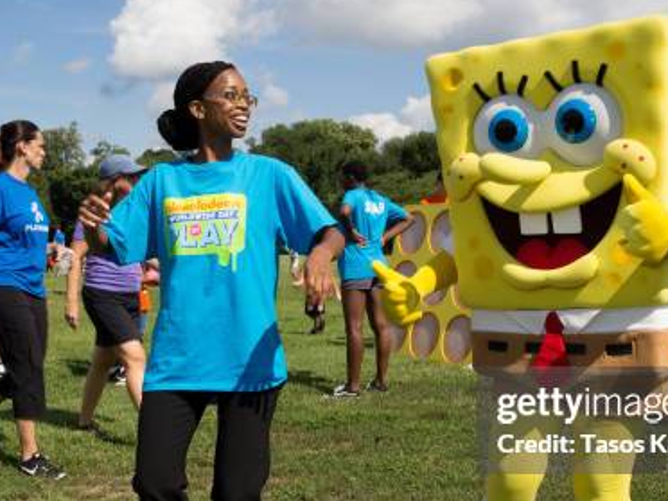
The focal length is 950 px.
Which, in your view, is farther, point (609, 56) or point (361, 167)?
point (361, 167)

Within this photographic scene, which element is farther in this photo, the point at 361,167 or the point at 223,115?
the point at 361,167

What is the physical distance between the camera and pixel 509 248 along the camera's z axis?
3.53m

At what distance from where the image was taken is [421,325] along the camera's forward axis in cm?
1017

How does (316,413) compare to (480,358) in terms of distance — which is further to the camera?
(316,413)

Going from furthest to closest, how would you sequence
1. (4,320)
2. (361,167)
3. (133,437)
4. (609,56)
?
(361,167)
(133,437)
(4,320)
(609,56)

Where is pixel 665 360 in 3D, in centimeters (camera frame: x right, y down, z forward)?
(117, 39, 330)

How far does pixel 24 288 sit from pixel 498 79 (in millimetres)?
3459

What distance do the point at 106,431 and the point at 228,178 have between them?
395 centimetres

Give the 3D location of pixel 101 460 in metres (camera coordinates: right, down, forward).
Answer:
(-1.50, 1.35, 6.17)

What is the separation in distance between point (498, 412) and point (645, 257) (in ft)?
2.81

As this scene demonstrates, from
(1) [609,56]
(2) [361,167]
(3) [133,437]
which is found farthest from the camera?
(2) [361,167]

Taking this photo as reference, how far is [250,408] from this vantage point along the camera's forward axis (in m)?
3.49

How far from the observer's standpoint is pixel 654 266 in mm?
3224

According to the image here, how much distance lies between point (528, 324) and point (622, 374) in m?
0.38

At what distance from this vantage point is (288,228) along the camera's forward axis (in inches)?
144

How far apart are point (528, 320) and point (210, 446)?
11.3 ft

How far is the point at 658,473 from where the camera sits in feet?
17.6

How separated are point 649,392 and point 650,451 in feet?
8.93

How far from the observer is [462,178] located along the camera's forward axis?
3532 millimetres

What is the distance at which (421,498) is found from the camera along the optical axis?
201 inches

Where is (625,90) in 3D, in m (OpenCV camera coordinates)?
(1.00, -0.55, 3.26)

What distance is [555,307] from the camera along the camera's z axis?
3.40 metres
